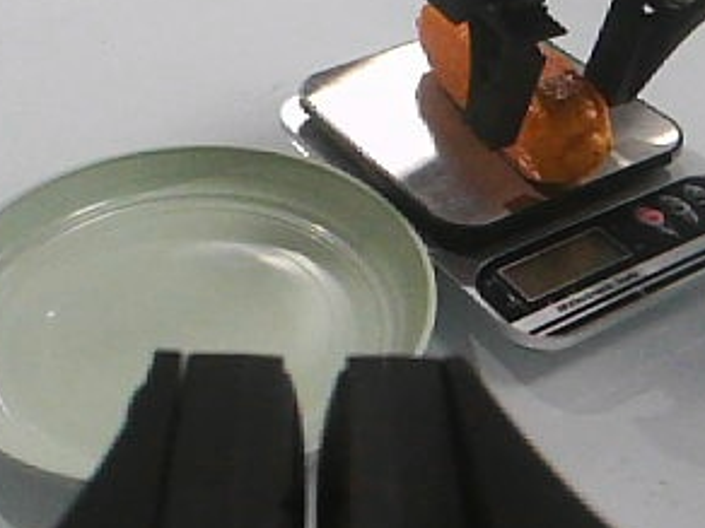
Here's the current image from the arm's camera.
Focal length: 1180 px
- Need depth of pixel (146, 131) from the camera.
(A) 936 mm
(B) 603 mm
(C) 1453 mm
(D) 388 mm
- B
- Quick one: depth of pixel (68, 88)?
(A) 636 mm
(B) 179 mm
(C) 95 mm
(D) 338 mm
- A
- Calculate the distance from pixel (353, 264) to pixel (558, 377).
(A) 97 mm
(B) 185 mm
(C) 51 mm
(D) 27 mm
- A
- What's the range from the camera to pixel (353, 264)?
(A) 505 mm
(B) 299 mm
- A
